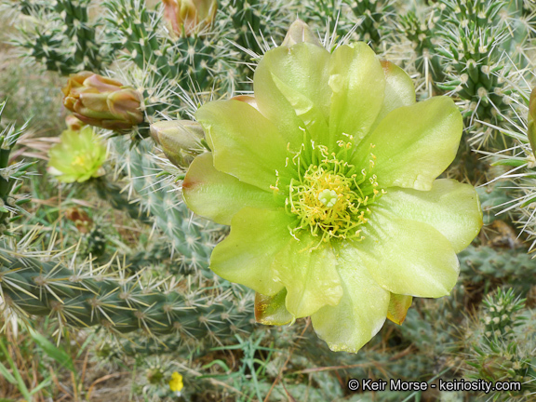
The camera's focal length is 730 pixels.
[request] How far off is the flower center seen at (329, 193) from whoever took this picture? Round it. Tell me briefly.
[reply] Somewhere near 5 inches.
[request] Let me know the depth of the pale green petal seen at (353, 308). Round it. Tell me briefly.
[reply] Around 5 inches.
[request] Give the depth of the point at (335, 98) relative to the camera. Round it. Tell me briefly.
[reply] The camera is 5 inches from the point at (335, 98).
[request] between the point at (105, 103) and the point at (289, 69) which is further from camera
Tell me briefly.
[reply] The point at (105, 103) is the farther one.
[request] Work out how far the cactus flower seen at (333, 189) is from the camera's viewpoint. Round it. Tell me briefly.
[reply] It's about 6 inches away.
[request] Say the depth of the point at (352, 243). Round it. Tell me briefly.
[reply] Around 6 inches.
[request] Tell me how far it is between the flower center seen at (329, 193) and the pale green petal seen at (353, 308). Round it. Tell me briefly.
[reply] Roughly 1 inch in a straight line.
